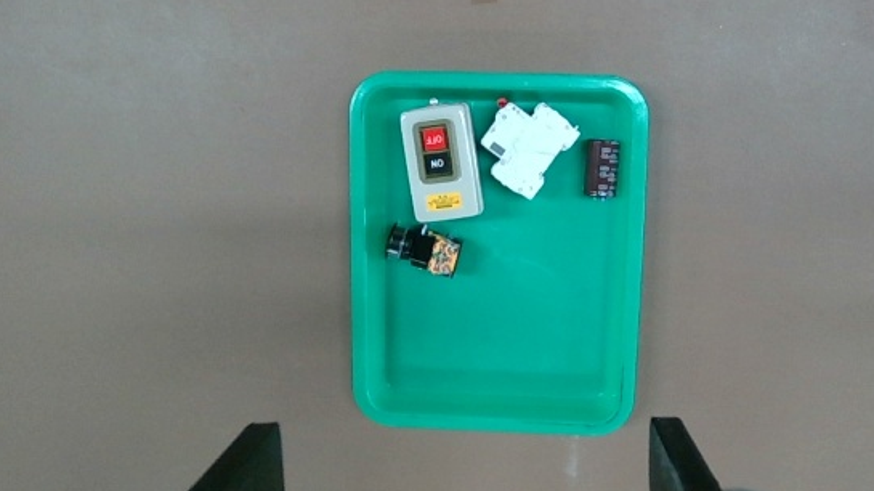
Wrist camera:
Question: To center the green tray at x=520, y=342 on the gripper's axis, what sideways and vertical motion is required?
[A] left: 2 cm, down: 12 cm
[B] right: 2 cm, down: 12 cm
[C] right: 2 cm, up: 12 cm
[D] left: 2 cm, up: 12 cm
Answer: [B]

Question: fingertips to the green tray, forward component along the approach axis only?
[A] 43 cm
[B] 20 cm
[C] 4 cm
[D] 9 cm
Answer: [A]

